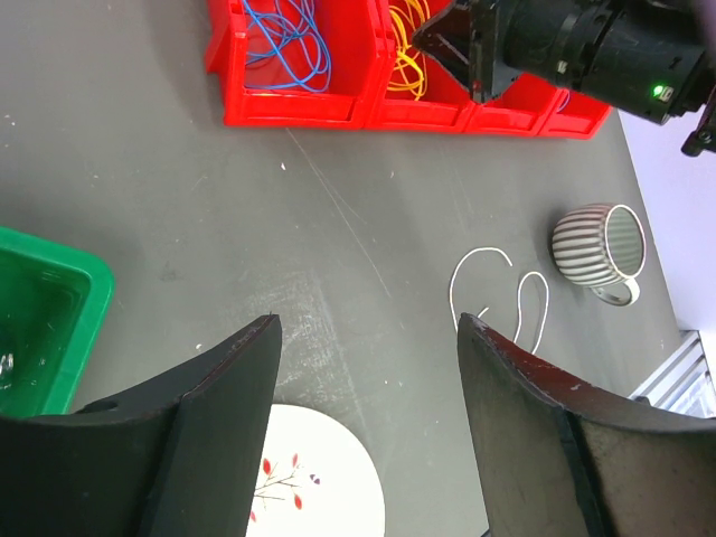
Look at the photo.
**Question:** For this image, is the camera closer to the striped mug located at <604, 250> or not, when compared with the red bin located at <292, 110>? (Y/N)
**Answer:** N

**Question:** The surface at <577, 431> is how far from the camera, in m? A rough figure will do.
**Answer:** 0.06 metres

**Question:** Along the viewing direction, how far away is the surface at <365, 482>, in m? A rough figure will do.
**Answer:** 0.36 metres

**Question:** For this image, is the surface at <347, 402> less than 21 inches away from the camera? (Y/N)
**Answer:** Y

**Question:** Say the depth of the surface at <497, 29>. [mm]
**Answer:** 264 millimetres

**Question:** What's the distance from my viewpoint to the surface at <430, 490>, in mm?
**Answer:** 410 millimetres

